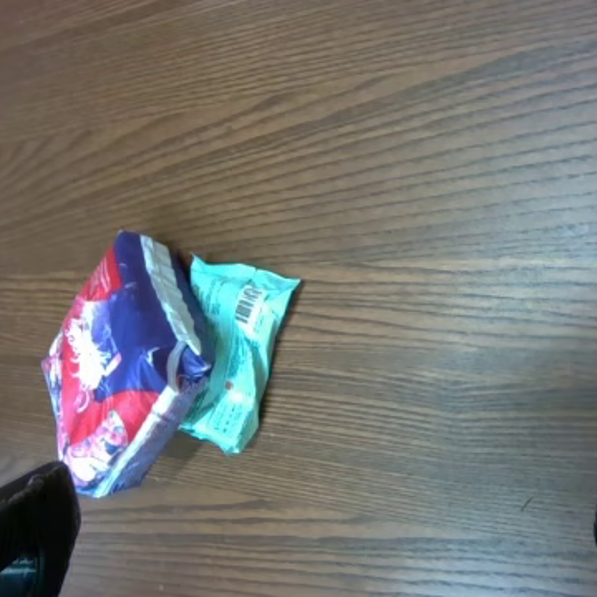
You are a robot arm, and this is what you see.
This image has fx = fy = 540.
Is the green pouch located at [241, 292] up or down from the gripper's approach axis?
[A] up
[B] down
[B] down
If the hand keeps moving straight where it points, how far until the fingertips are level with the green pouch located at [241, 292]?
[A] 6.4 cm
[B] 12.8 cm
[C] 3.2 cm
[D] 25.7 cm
[D] 25.7 cm
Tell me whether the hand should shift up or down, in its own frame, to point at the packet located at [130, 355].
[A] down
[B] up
[A] down
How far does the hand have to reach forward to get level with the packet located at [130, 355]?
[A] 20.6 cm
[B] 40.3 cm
[A] 20.6 cm
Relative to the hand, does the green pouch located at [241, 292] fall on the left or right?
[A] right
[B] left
[B] left
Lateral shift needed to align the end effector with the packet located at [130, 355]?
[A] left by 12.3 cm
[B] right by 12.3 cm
[A] left by 12.3 cm
